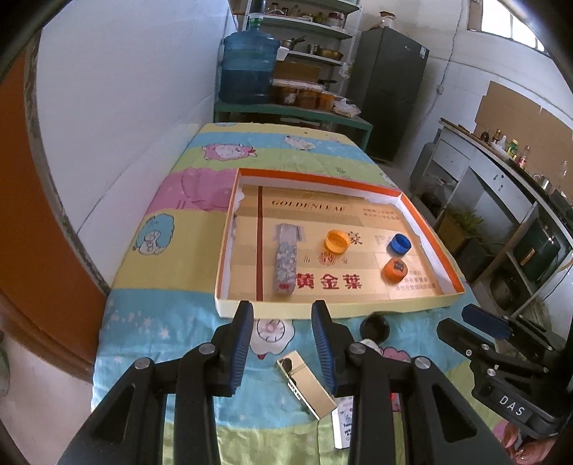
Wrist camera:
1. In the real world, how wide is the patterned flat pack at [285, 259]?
about 0.021 m
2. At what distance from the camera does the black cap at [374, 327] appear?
about 0.188 m
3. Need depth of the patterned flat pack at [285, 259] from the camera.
about 0.217 m
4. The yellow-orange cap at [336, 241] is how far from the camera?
about 0.265 m
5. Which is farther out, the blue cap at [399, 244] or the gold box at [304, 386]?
the blue cap
